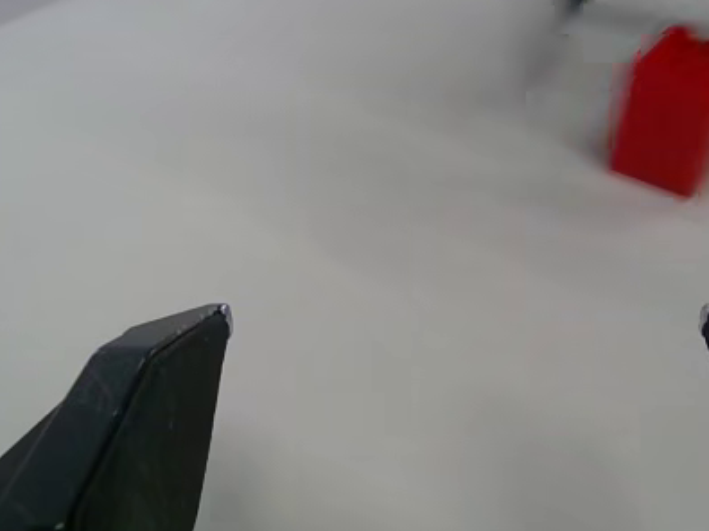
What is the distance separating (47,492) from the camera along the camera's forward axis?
62 millimetres

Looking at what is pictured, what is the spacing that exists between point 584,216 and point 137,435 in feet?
0.574

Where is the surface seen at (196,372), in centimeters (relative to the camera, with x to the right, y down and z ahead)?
(-1.9, 1.3, 8.9)

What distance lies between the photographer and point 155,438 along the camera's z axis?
0.074 m

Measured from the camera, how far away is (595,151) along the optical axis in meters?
0.238

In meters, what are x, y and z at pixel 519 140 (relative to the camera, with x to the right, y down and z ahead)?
(0.057, -0.043, 0.244)

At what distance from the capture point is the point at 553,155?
238mm

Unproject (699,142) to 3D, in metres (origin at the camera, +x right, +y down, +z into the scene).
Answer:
(0.103, -0.037, 0.205)

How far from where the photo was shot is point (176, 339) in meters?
0.084

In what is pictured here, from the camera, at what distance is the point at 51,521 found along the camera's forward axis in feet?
0.193

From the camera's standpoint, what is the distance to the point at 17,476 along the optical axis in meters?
0.064

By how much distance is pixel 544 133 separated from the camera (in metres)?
0.246

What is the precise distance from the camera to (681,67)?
0.203 m
